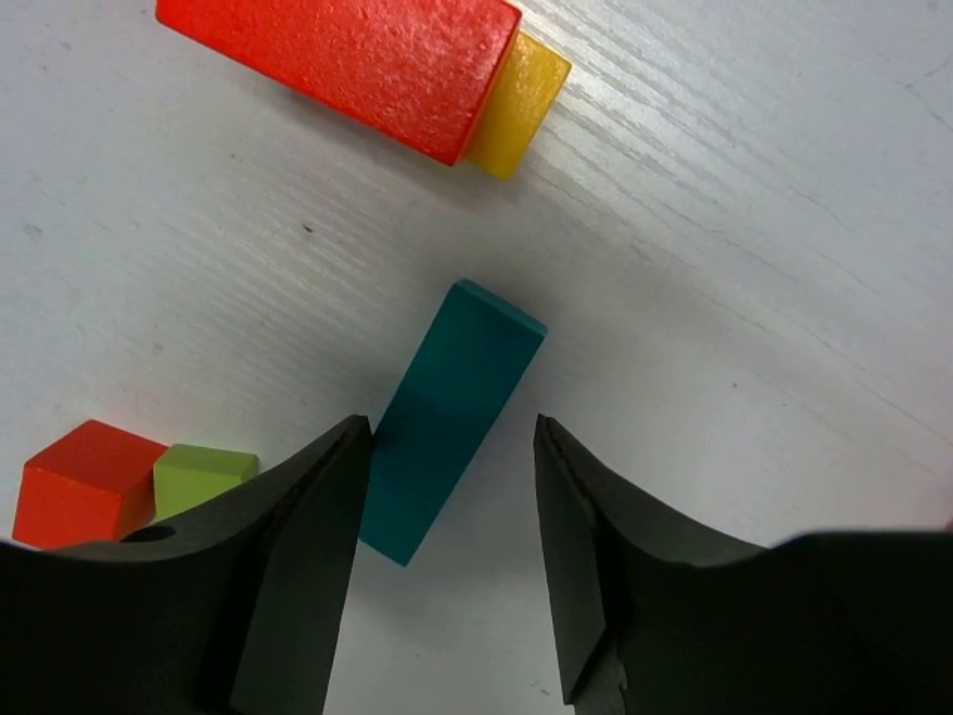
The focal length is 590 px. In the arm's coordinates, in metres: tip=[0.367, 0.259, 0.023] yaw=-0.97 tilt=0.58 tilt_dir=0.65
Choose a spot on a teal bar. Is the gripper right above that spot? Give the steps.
Teal bar: pixel (481, 341)
Going straight down, the gripper lands at: (452, 431)
Error right in the picture ≈ 0.007 m
Error up in the picture ≈ 0.024 m
Picture right, in the arm's axes = (cos(yaw), sin(yaw)) = (cos(-0.97), sin(-0.97)) = (0.565, -0.825)
Picture up, in the arm's axes = (-sin(yaw), cos(yaw)) = (0.825, 0.565)
Move = error right * picture right + error up * picture up = 0.007 * (0.565, -0.825) + 0.024 * (0.825, 0.565) = (0.024, 0.008) m
New position = tip + move = (0.367, 0.259) + (0.024, 0.008) = (0.391, 0.267) m
Distance to move = sqrt(0.024^2 + 0.008^2) = 0.025 m
Lined up (within 0.02 m)? 0.025 >= 0.02, so no
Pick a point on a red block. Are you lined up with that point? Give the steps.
Red block: pixel (87, 484)
Going straight down, the gripper lands at: (452, 431)
Error right in the picture ≈ -0.090 m
Error up in the picture ≈ -0.011 m
Picture right, in the arm's axes = (cos(yaw), sin(yaw)) = (cos(-0.97), sin(-0.97)) = (0.565, -0.825)
Picture up, in the arm's axes = (-sin(yaw), cos(yaw)) = (0.825, 0.565)
Move = error right * picture right + error up * picture up = -0.090 * (0.565, -0.825) + (-0.011) * (0.825, 0.565) = (-0.060, 0.068) m
New position = tip + move = (0.367, 0.259) + (-0.060, 0.068) = (0.307, 0.327) m
Distance to move = sqrt((-0.060)^2 + 0.068^2) = 0.091 m
Lined up (within 0.02 m)? 0.091 >= 0.02, so no
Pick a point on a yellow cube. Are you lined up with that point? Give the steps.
Yellow cube: pixel (530, 81)
Going straight down, the gripper lands at: (452, 431)
Error right in the picture ≈ 0.017 m
Error up in the picture ≈ 0.079 m
Picture right, in the arm's axes = (cos(yaw), sin(yaw)) = (cos(-0.97), sin(-0.97)) = (0.565, -0.825)
Picture up, in the arm's axes = (-sin(yaw), cos(yaw)) = (0.825, 0.565)
Move = error right * picture right + error up * picture up = 0.017 * (0.565, -0.825) + 0.079 * (0.825, 0.565) = (0.075, 0.031) m
New position = tip + move = (0.367, 0.259) + (0.075, 0.031) = (0.442, 0.290) m
Distance to move = sqrt(0.075^2 + 0.031^2) = 0.081 m
Lined up (within 0.02 m)? 0.081 >= 0.02, so no
